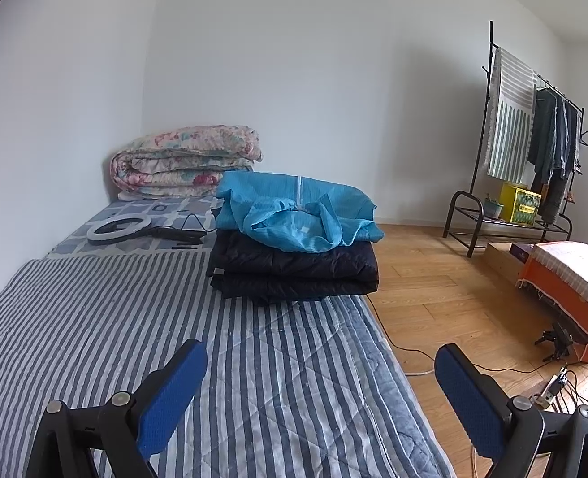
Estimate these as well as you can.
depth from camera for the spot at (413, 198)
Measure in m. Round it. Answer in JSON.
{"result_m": 2.01}
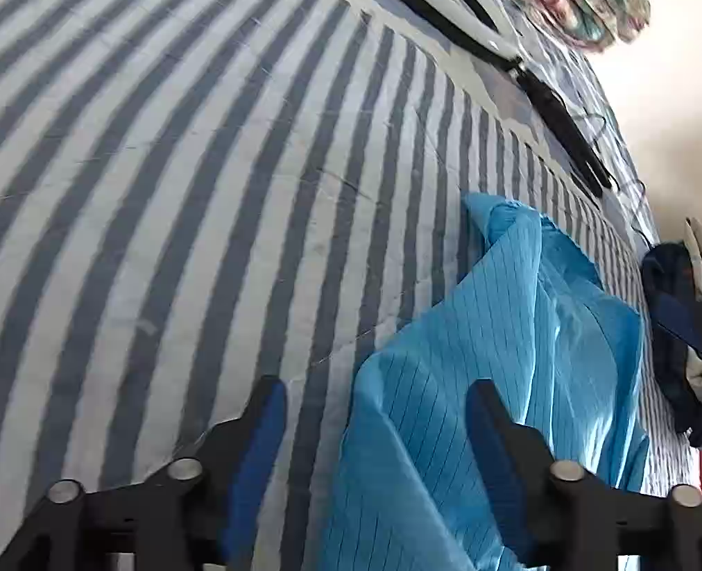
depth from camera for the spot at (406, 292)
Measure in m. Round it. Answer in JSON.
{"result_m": 0.20}
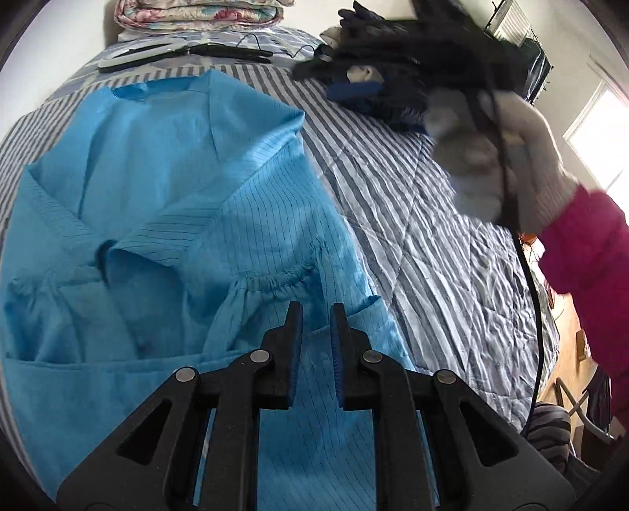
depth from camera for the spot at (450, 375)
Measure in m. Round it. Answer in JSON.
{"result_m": 0.07}
